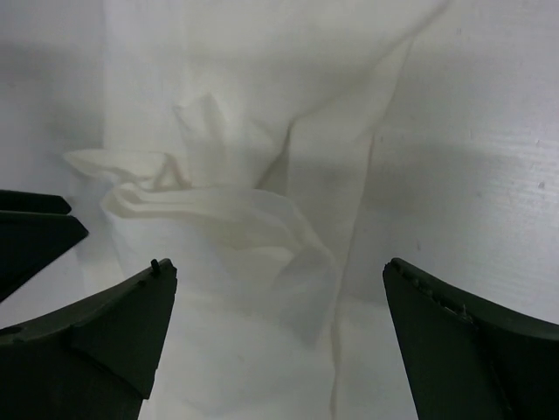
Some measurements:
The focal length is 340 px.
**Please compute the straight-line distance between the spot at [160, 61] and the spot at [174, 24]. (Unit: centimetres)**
about 2.6 centimeters

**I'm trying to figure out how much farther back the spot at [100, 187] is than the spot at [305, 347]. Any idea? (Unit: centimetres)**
about 4.8 centimeters

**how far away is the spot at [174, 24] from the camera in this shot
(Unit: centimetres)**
about 22.9 centimeters

